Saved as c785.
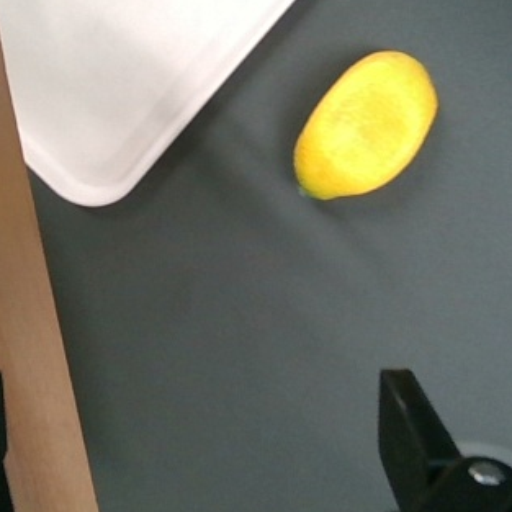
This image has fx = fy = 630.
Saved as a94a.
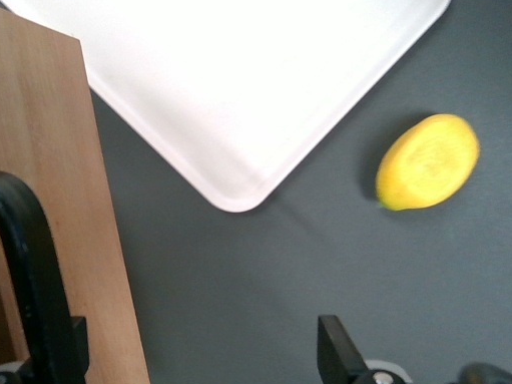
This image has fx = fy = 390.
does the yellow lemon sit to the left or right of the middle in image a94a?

right

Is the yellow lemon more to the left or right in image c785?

right

